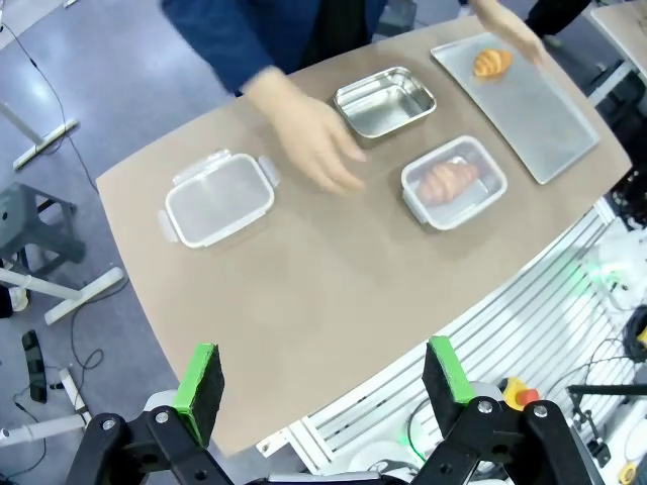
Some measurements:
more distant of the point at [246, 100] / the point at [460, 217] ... point at [246, 100]
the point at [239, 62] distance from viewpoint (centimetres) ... 50
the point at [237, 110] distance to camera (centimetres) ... 70
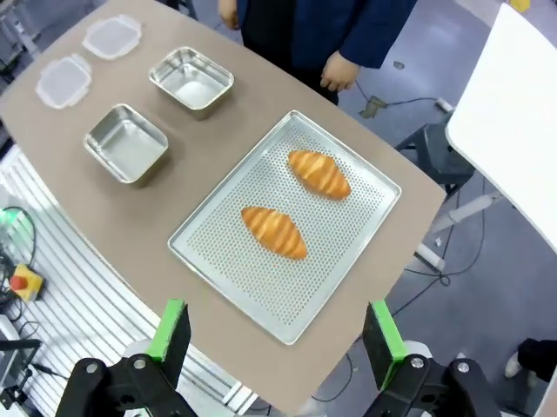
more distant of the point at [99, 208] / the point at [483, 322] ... point at [483, 322]
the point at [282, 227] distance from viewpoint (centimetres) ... 57
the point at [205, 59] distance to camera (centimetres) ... 66
